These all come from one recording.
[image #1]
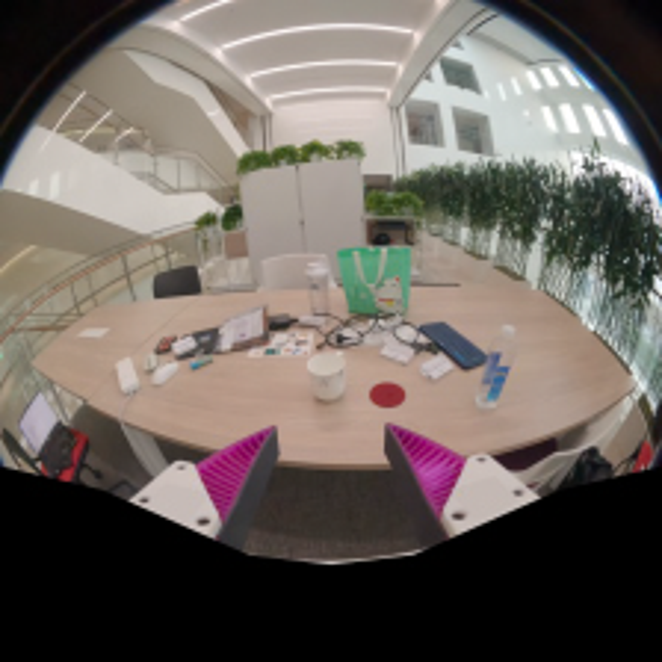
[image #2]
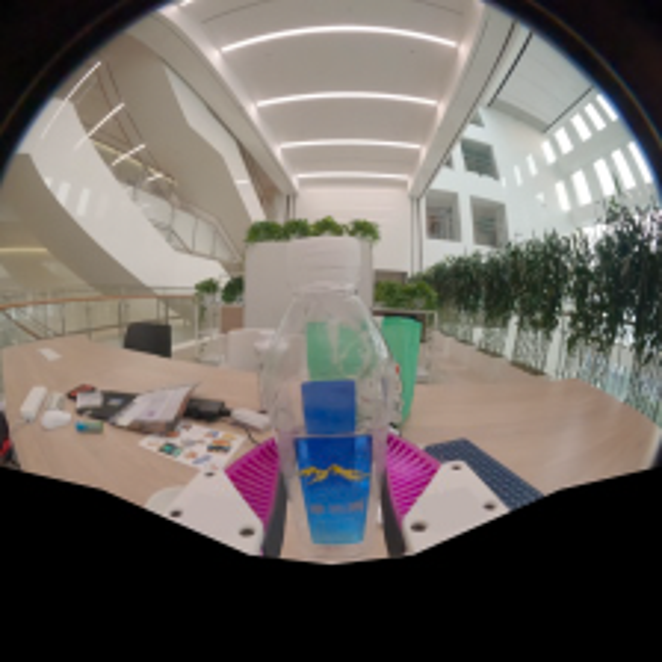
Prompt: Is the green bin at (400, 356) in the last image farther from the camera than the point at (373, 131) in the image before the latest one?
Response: No.

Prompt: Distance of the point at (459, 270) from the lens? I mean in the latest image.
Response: Around 3.9 m.

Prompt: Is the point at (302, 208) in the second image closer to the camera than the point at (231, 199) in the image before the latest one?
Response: No.

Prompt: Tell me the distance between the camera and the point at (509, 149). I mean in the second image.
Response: Around 3.7 m.

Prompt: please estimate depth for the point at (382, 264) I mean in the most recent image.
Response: Around 7.5 m.

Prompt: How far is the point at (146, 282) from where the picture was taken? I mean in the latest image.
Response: Around 3.6 m.

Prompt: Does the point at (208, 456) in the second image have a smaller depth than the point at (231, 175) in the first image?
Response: Yes.

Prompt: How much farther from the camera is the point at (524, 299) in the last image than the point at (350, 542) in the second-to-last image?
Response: 1.3 m.

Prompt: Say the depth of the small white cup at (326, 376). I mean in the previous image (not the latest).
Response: Around 0.6 m.

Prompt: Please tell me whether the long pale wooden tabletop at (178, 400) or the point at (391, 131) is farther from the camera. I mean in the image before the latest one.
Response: The point at (391, 131).

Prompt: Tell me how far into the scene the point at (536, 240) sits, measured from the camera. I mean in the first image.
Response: Around 2.0 m.

